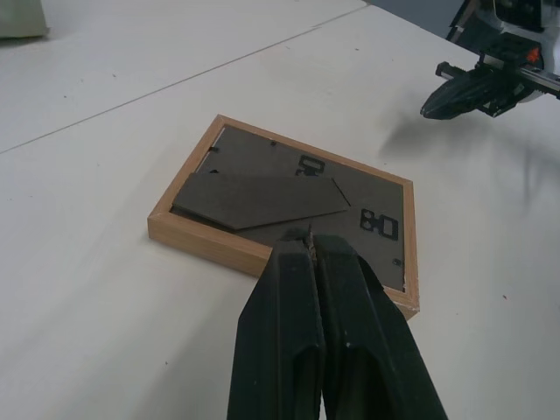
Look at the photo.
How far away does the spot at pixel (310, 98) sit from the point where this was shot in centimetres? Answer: 34.5
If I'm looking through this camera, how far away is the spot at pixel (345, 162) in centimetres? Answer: 25.6
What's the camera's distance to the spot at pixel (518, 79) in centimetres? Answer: 28.5
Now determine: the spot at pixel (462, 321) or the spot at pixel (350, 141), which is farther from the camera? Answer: spot at pixel (350, 141)
